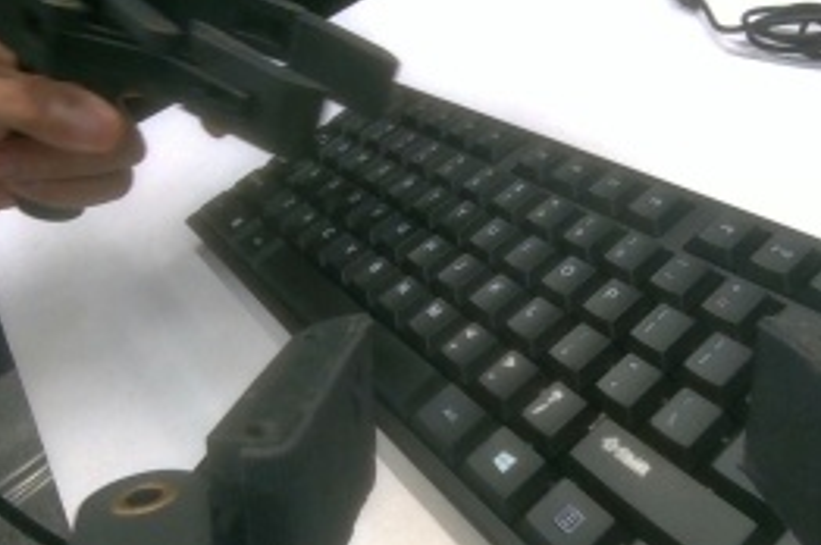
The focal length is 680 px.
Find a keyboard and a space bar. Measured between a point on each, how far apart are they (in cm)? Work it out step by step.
Keyboard: pixel (568, 286), depth ≈ 21.1 cm
Space bar: pixel (665, 499), depth ≈ 15.5 cm
Gap in the image plane ≈ 5.4 cm
Depth gap = 21.1 - 15.5 = 5.6 cm
Total distance = √(gap in the image plane² + depth gap²) = √(5.4² + 5.6²) = 7.8 cm
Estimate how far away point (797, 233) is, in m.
0.201
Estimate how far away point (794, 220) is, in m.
0.236
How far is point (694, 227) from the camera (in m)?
0.218
